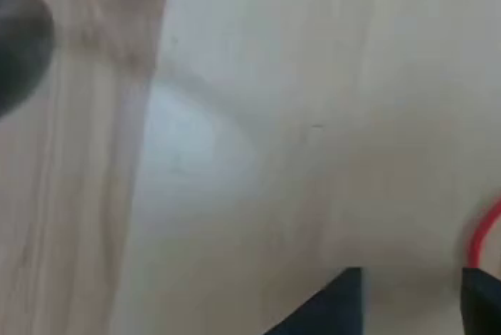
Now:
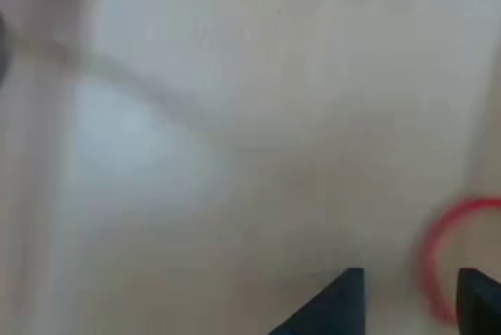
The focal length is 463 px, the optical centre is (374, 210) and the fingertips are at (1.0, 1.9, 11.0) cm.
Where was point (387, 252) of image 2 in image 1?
[433, 243]
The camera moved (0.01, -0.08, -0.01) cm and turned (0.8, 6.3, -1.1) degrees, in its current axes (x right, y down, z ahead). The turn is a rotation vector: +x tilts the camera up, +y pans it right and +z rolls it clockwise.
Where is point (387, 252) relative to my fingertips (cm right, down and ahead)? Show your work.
Same point in image 1: (433, 243)
Lens distortion: small
Without the rotation = (433, 243) rotated by (-0.8, -6.3, 1.1) degrees = (381, 250)
Disparity in x = 381 − 387 = -6 px, too small to triangulate
Depth by eye ≈ 11.0 cm
Right of the camera = (x − centre x) × depth / focal length = (387 − 374) × 11.0 / 463 = 0.3 cm
Down from the camera = (y − centre y) × depth / focal length = (252 − 210) × 11.0 / 463 = 1.0 cm
Offset = (right, down, depth) − fingertips = (0.3, 1.0, 11.0) − (1.0, 1.9, 11.0) = (-0.7, -0.9, 0.0) cm
Between the fingers? yes
